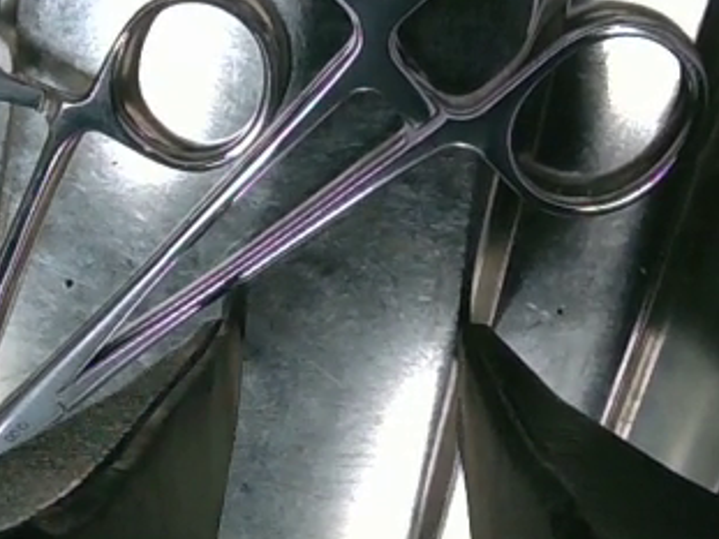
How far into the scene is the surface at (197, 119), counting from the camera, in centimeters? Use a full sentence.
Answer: Seen from the camera, the surface at (197, 119) lies at a depth of 13.4 centimeters.
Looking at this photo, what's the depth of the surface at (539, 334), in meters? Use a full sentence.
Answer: Measured from the camera, the surface at (539, 334) is 0.150 meters away.
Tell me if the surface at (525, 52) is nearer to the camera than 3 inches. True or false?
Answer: false
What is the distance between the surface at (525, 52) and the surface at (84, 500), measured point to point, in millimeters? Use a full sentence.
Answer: The straight-line distance between the surface at (525, 52) and the surface at (84, 500) is 82 millimeters.
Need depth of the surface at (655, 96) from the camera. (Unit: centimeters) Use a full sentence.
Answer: The estimated depth of the surface at (655, 96) from the camera is 12.6 centimeters.
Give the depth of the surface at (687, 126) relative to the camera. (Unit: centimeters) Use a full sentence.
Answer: The distance between the lens and the surface at (687, 126) is 12.8 centimeters.
